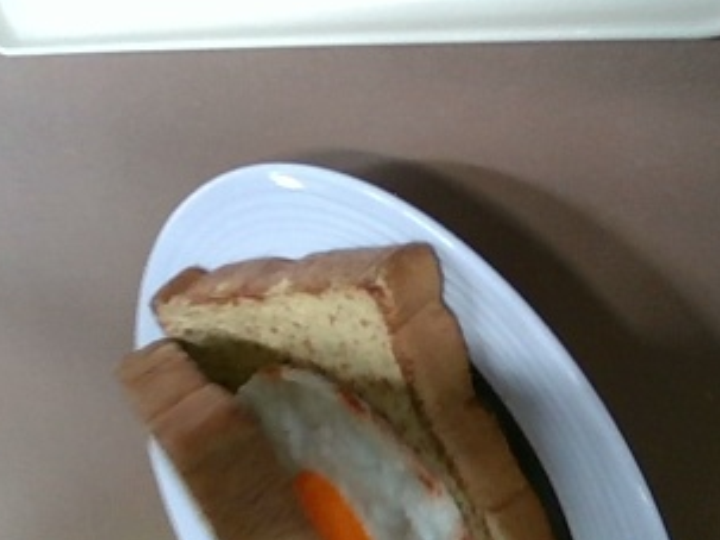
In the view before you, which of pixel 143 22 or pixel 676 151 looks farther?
pixel 143 22

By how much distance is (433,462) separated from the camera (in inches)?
8.94

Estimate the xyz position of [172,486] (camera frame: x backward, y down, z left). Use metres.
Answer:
(-0.361, 0.084, 0.073)

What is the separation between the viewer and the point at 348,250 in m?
0.236

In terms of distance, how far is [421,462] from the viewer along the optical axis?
23.0 cm

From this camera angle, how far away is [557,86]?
0.218 meters

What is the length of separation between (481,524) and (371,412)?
0.125 ft

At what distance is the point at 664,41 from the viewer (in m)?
0.195

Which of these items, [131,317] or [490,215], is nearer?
[490,215]

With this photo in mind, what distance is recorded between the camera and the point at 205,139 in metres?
0.331

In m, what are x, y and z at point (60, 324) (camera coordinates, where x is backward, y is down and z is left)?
(-0.477, 0.028, 0.154)

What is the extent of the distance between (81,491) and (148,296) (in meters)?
0.254

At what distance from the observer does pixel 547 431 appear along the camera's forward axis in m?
0.212

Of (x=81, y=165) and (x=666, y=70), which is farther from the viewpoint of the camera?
(x=81, y=165)

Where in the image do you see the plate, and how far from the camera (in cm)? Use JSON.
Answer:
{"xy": [321, 201], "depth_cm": 24.0}

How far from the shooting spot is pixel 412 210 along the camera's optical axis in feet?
0.710

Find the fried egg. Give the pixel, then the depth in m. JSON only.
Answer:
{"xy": [374, 531], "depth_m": 0.246}

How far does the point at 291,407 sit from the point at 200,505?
2.14 inches

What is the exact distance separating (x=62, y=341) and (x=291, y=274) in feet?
0.918
